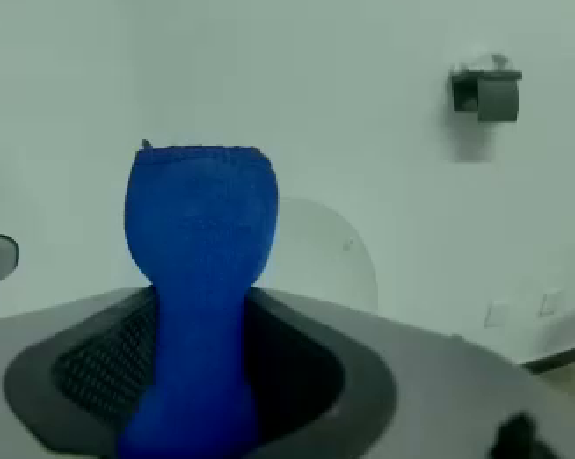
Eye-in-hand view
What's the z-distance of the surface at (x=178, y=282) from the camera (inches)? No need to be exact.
4 inches
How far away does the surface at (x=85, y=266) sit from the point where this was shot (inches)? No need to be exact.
25 inches
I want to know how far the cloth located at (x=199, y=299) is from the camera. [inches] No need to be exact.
4 inches
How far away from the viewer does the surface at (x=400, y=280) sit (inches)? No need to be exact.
34 inches
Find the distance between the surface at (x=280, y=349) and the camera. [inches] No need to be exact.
3 inches
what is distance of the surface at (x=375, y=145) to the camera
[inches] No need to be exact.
30 inches
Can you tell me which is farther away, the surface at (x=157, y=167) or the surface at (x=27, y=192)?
The surface at (x=27, y=192)
